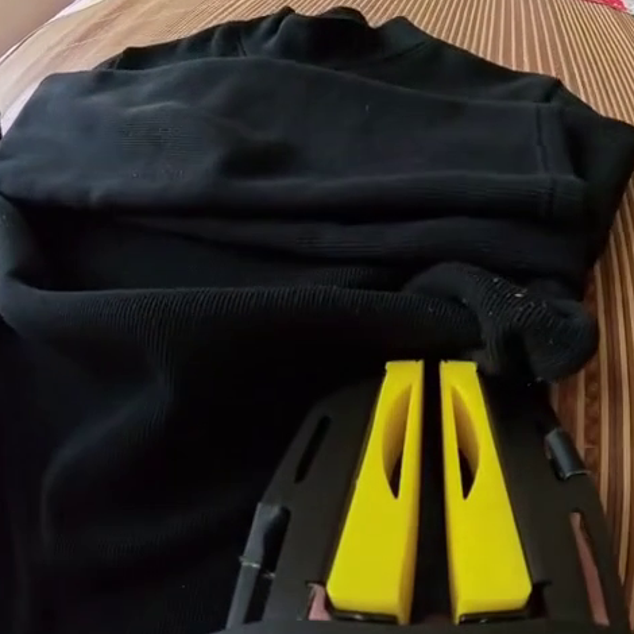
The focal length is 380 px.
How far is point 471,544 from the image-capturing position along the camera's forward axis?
0.187ft

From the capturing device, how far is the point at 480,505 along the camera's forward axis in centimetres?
6.4

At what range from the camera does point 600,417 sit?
15.7 centimetres

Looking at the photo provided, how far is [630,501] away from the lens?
0.132 m

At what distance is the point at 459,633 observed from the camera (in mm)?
38

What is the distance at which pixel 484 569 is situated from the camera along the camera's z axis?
0.170ft

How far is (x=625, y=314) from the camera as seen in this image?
0.179 m

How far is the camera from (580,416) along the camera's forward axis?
16.0 cm
